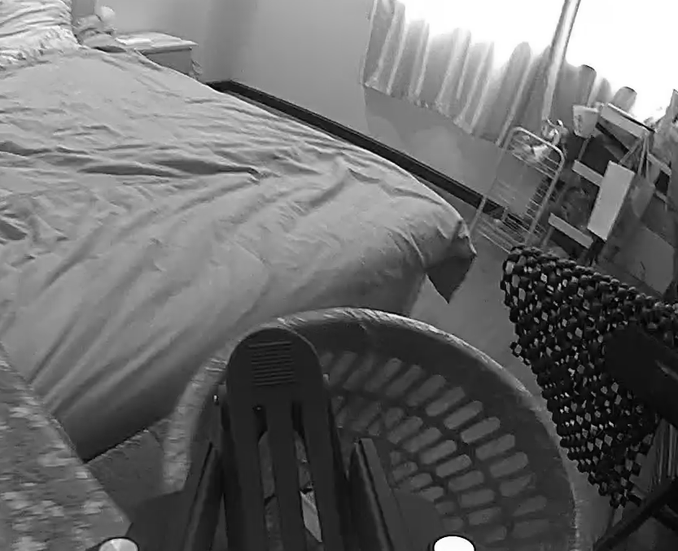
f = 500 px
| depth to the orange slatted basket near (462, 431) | 38.2 cm. |
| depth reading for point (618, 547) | 98.2 cm. |
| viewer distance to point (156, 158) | 105.8 cm. |
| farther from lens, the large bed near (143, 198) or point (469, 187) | Point (469, 187). |
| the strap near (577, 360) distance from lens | 15.7 cm. |
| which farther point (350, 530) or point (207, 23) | Point (207, 23). |
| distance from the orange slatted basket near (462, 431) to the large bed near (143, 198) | 75.3 cm. |
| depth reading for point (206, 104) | 141.1 cm. |
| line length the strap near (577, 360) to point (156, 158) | 106.6 cm. |
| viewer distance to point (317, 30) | 258.6 cm. |
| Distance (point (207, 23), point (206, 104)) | 164.3 cm. |
